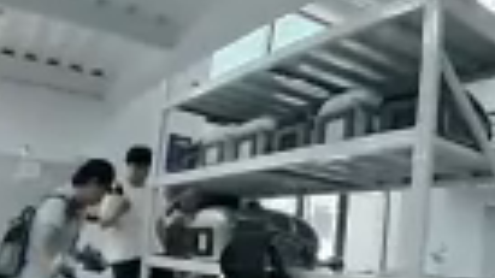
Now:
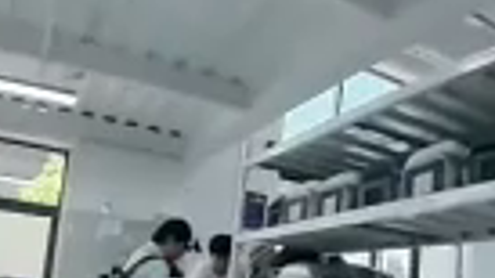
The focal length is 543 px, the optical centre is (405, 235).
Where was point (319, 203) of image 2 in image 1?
[235, 148]
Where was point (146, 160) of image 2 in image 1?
[67, 100]
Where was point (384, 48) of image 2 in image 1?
out of view
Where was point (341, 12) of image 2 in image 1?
out of view
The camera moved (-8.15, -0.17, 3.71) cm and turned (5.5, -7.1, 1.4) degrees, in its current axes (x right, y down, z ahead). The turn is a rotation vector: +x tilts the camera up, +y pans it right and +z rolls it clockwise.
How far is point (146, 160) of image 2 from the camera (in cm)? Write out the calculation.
Match in image 1: (67, 100)
Lens distortion: too large to triangulate
Estimated depth ≈ 513.7 cm
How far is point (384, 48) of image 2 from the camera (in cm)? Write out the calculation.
Match in image 1: out of view, so can't triangulate
Estimated depth ≈ 310.5 cm
